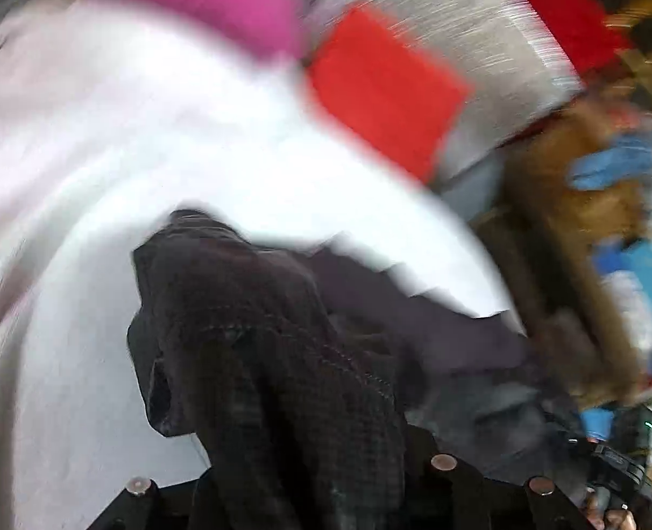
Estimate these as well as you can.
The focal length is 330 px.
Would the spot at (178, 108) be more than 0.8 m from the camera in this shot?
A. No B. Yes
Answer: A
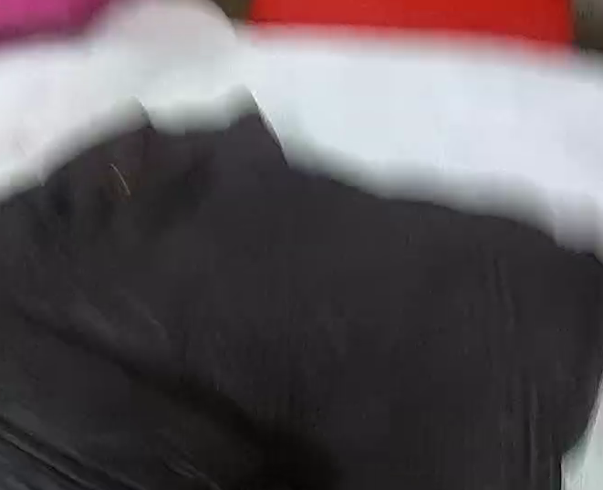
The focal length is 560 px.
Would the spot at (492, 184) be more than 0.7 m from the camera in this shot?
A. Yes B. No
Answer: B
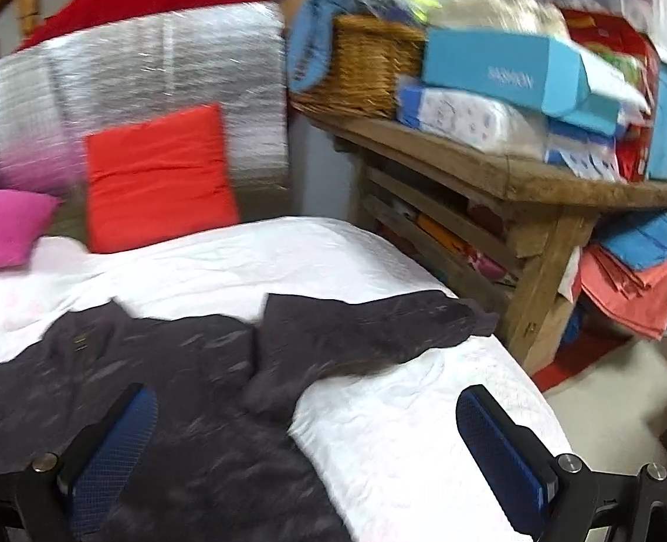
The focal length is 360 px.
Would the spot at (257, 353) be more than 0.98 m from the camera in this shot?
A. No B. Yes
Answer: A
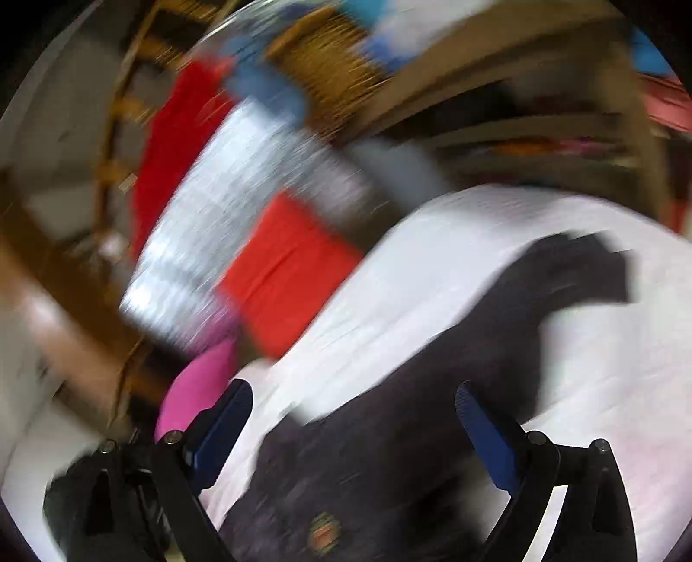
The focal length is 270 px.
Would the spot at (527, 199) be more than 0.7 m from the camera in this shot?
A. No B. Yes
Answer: A
